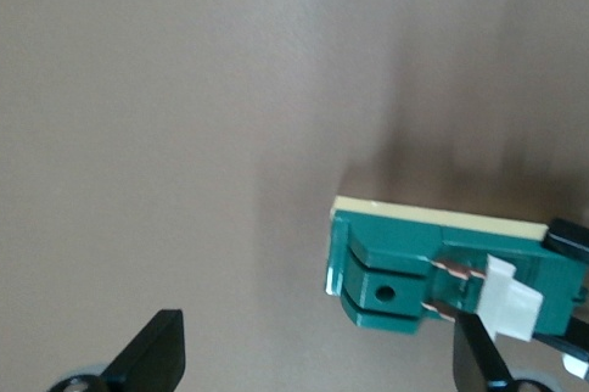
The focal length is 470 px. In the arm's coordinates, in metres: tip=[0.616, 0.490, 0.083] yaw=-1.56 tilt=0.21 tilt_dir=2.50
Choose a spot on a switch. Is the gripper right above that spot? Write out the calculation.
Switch: pixel (443, 267)
Where the gripper would land: (345, 247)
Error right in the picture ≈ 0.044 m
Error up in the picture ≈ -0.004 m
Picture right, in the arm's axes = (cos(yaw), sin(yaw)) = (cos(-1.56), sin(-1.56)) = (0.011, -1.000)
Picture up, in the arm's axes = (-sin(yaw), cos(yaw)) = (1.000, 0.011)
Move = error right × picture right + error up × picture up = 0.044 × (0.011, -1.000) + (-0.004) × (1.000, 0.011) = (-0.004, -0.044) m
Target = tip + move = (0.616, 0.490) + (-0.004, -0.044) = (0.612, 0.446) m
Length of the move = √((-0.004)² + (-0.044)²) = 0.044 m
Lined up (within 0.02 m)? 0.044 ≥ 0.02, so no
